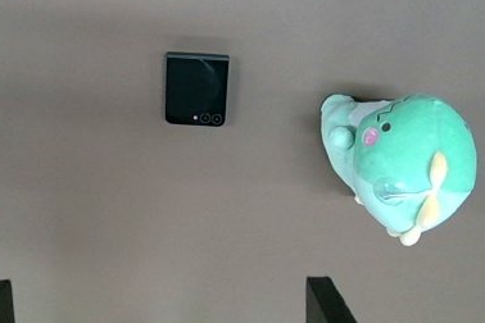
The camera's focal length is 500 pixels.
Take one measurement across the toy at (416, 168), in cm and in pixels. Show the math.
Real size ≈ 13.3 cm
Edges: (367, 103), (451, 215)
Apparent size = √((451 - 367)² + (215 - 103)²) = 140 px
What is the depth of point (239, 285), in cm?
65.3
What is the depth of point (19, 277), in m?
0.674
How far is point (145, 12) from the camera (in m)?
0.560
